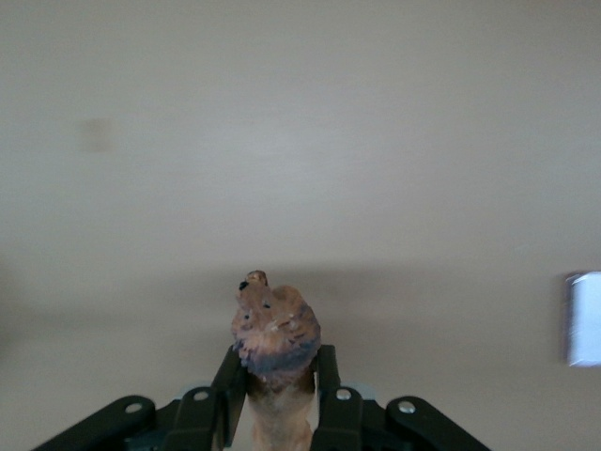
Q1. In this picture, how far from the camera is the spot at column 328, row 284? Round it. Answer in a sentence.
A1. Along the camera's viewing axis, the spot at column 328, row 284 is 33 cm out.

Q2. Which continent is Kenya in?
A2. Kenya is in Africa.

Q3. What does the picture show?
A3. The picture shows a black two-jawed gripper holding a small orange-brown object in front of a plain pale surface.

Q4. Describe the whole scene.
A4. A black gripper holds a small orange-brown object with dark markings and a paler lower part. Behind it is a plain, greyish surface with soft shadows. Part of a pale, bluish-white item shows at the right edge.

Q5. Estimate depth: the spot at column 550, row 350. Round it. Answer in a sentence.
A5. From the viewpoint of this photo, the spot at column 550, row 350 is 34 cm away.

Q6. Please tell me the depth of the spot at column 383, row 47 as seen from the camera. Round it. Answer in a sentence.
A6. The range from the camera to the spot at column 383, row 47 is 32 cm.

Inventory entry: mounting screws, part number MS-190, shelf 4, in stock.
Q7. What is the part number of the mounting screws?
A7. The part number is MS-190.

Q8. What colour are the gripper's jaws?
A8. The gripper's jaws are black.

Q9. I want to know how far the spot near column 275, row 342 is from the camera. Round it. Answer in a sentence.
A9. The camera is separated from the spot near column 275, row 342 by 13 cm.

